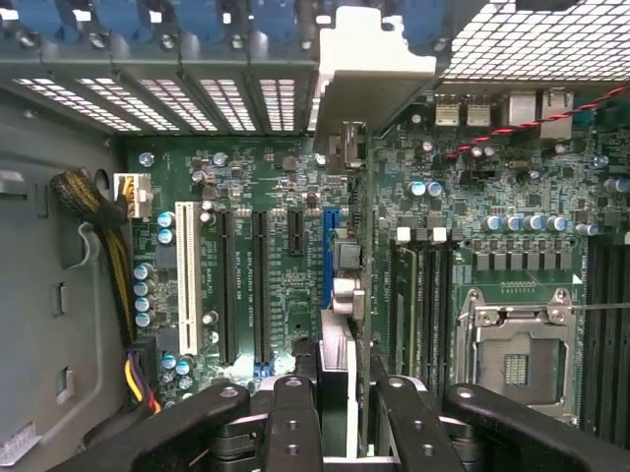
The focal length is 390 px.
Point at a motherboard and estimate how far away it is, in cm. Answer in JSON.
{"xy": [479, 233], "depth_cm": 23.2}
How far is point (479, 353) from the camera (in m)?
0.23
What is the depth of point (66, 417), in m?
0.17
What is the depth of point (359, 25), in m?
0.10
